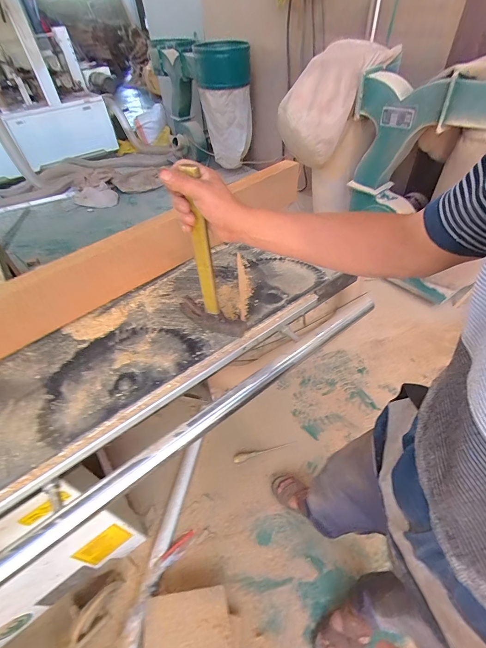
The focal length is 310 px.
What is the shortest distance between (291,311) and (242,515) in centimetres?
88.5

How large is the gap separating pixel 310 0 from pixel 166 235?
2366mm

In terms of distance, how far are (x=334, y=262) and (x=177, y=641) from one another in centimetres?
109.2

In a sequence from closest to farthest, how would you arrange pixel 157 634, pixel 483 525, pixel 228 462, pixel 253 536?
1. pixel 483 525
2. pixel 157 634
3. pixel 253 536
4. pixel 228 462

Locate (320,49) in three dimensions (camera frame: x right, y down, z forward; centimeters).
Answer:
(50.8, -180.2, 200.4)

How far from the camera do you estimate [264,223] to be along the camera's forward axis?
0.44m

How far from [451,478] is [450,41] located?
85.33 inches

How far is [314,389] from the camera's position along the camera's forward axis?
1478 mm

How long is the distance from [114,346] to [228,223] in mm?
371

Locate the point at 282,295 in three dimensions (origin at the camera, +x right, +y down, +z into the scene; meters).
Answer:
(0.092, -0.066, 0.705)

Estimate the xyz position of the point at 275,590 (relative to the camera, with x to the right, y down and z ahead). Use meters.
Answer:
(0.105, 0.863, 0.988)

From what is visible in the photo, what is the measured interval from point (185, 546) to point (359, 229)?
1.17m

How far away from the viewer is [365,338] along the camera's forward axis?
5.444 feet

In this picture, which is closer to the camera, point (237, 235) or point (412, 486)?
point (412, 486)

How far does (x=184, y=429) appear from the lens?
524 mm

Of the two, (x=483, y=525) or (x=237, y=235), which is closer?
(x=483, y=525)

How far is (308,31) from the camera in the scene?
2.00 metres

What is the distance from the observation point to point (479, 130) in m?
1.25

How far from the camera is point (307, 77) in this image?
153.9 centimetres

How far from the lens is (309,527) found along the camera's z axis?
109.8 cm

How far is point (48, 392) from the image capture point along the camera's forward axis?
568 mm

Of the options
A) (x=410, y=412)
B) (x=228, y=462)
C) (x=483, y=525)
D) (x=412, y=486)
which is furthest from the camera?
(x=228, y=462)

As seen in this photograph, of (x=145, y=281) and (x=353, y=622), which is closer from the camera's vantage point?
(x=145, y=281)
